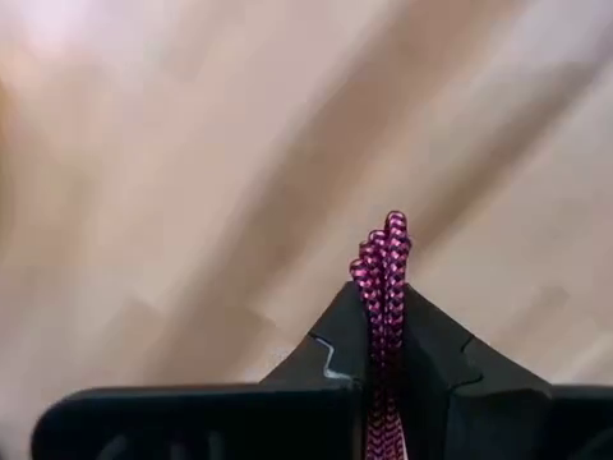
Is the camera closer to the maroon braided stick located at (383,276) than to the surface at (318,346)?
no
Report the depth value at the surface at (100,53). Answer in inches.
9.5
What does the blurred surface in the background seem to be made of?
It seems to be made of wood or a wood-look material.
Find the distance between the surface at (368,21) and the camera. Answer in inches.
7.5
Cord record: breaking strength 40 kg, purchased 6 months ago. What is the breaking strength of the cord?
The cord's breaking strength is 40 kg.
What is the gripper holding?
A bundle of pink and black braided cord
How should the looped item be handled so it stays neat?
Keep a firm grip on the bundle so the loops don't slip apart or tangle.
